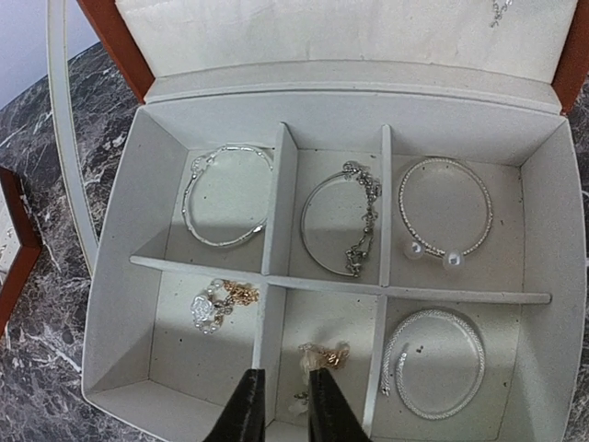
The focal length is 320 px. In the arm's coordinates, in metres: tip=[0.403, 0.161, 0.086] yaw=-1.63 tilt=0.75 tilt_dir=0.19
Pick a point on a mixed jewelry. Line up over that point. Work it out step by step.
Mixed jewelry: at (209, 310)
Going straight down, the gripper lands at: (316, 352)
Gap right in the picture ≈ -0.061 m
Gap up in the picture ≈ 0.021 m
Picture right, in the arm's axes = (cos(yaw), sin(yaw)) = (cos(-1.63), sin(-1.63)) = (-0.059, -0.998)
Picture up, in the arm's axes = (-sin(yaw), cos(yaw)) = (0.998, -0.059)
Move = gap right · picture right + gap up · picture up = -0.061 · (-0.059, -0.998) + 0.021 · (0.998, -0.059) = (0.025, 0.060) m
New position = tip + move = (0.403, 0.161) + (0.025, 0.060) = (0.428, 0.221) m
Length of the move = √(0.025² + 0.060²) = 0.065 m
Lined up before moving (within 0.02 m)? 0.065 ≥ 0.02, so no
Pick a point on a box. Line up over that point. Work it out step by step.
Box: at (481, 110)
Going straight down, the gripper lands at: (316, 352)
Gap right in the picture ≈ 0.088 m
Gap up in the picture ≈ 0.104 m
Picture right, in the arm's axes = (cos(yaw), sin(yaw)) = (cos(-1.63), sin(-1.63)) = (-0.059, -0.998)
Picture up, in the arm's axes = (-sin(yaw), cos(yaw)) = (0.998, -0.059)
Move = gap right · picture right + gap up · picture up = 0.088 · (-0.059, -0.998) + 0.104 · (0.998, -0.059) = (0.099, -0.094) m
New position = tip + move = (0.403, 0.161) + (0.099, -0.094) = (0.502, 0.067) m
Length of the move = √(0.099² + (-0.094)²) = 0.137 m
Lined up before moving (within 0.02 m)? 0.137 ≥ 0.02, so no
